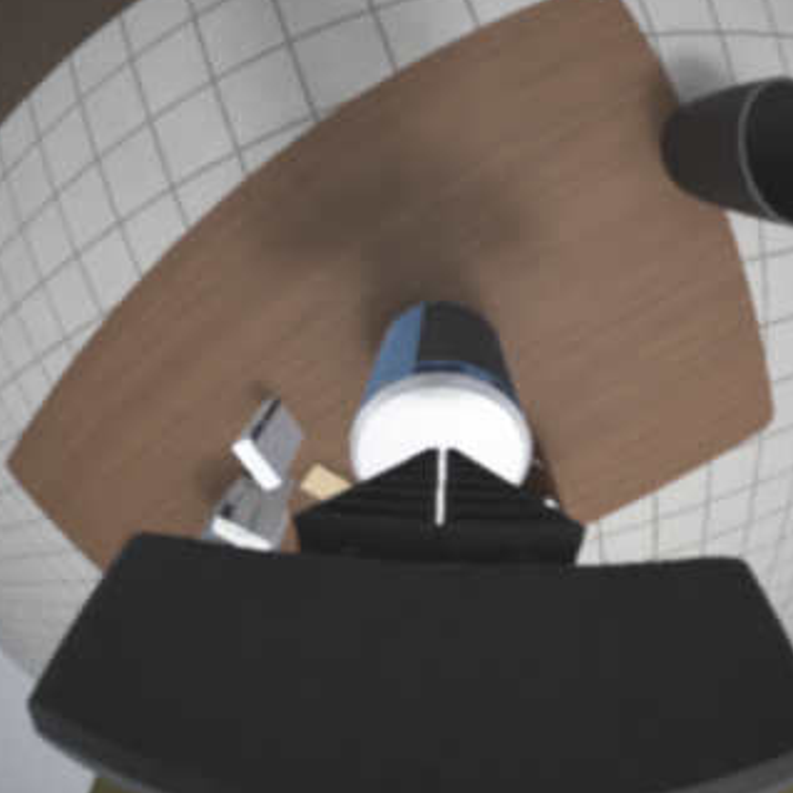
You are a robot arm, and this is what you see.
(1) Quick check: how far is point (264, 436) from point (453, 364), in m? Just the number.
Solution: 0.144
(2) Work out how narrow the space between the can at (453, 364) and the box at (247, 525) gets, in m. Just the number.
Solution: 0.108
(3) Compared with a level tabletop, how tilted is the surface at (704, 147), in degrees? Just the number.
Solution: 88
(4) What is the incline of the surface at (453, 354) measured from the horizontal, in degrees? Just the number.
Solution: 90
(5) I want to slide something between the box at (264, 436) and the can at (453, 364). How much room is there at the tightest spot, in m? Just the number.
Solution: 0.073
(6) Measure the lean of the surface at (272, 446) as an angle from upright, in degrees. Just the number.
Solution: 1
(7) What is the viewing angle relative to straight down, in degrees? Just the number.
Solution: 28
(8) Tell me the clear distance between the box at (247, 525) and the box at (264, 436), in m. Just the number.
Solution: 0.030
